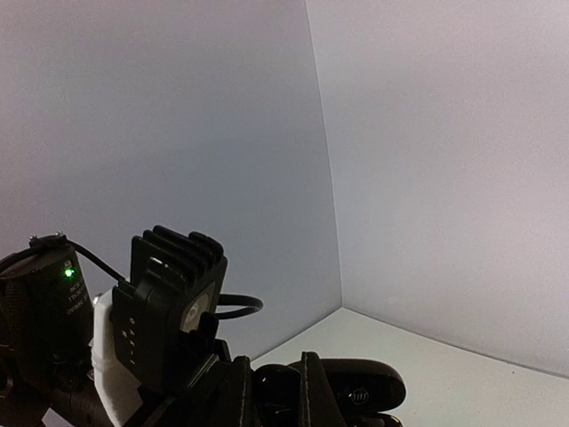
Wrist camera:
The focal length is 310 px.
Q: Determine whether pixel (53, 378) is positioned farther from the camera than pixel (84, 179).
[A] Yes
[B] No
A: B
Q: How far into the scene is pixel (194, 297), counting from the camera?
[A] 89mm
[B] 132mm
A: A
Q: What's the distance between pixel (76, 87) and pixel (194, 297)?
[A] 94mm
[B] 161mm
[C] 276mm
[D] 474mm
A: D
